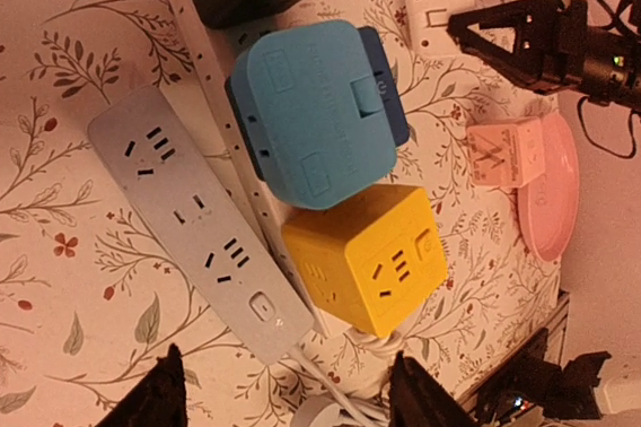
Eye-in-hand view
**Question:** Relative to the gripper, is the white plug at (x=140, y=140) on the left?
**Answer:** yep

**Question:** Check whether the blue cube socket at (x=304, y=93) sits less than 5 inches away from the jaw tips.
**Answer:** yep

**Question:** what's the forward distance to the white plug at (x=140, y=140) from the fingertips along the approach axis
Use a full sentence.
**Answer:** In the gripper's forward direction, the gap from the tips to the white plug at (x=140, y=140) measures 10.4 centimeters.

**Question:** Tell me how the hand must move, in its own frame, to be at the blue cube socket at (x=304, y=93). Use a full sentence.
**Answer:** In the end effector's own frame, reaching the blue cube socket at (x=304, y=93) takes a move of 0.5 centimeters to the right, 5.8 centimeters up and 6.8 centimeters forward.

